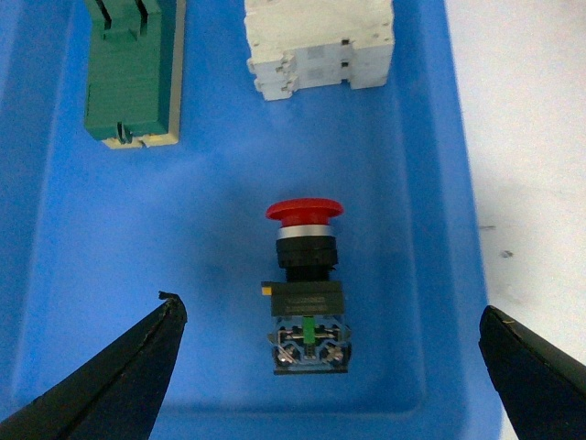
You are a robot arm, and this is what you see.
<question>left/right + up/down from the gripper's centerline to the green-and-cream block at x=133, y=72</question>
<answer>left: 0.094 m / up: 0.043 m</answer>
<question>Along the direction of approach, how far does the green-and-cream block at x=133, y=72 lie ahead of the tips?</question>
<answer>0.131 m</answer>
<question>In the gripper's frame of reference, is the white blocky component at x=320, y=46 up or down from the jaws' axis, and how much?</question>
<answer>up: 0.056 m</answer>
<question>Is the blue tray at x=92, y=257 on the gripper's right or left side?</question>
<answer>left</answer>
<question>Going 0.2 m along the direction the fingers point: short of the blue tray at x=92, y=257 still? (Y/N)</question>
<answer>N</answer>
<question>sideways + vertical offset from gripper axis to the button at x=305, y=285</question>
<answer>left: 0.003 m / down: 0.032 m</answer>
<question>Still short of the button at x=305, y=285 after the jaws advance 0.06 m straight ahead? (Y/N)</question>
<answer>N</answer>
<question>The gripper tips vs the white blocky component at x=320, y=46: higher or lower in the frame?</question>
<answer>lower</answer>
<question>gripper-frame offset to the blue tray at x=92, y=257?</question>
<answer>left: 0.122 m / down: 0.049 m / forward: 0.091 m</answer>
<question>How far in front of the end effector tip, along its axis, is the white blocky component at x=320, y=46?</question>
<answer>0.123 m</answer>
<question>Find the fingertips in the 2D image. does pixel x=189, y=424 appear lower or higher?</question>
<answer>lower</answer>
